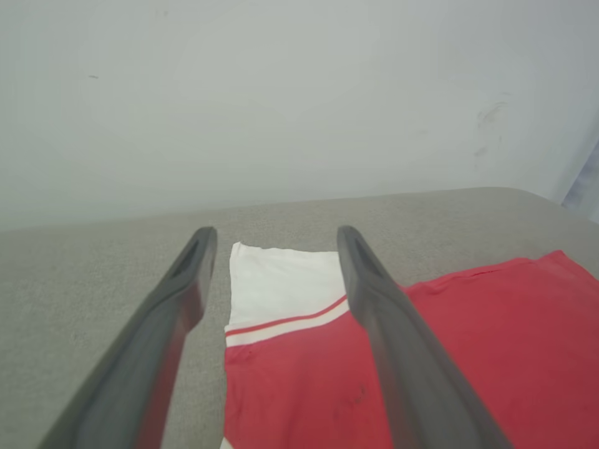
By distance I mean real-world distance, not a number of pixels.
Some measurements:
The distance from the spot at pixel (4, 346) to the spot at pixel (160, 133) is 37.0 cm.
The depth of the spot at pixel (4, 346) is 22.1 cm.
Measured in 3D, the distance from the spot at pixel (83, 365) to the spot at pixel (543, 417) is 34.1 cm.
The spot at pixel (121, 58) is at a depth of 42.6 cm.
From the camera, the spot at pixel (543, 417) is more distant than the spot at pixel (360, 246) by 13.2 cm.
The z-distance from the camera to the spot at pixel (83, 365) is 21.6 cm.
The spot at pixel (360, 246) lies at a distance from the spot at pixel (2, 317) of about 31.8 cm.
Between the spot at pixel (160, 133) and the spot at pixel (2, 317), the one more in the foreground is the spot at pixel (2, 317).
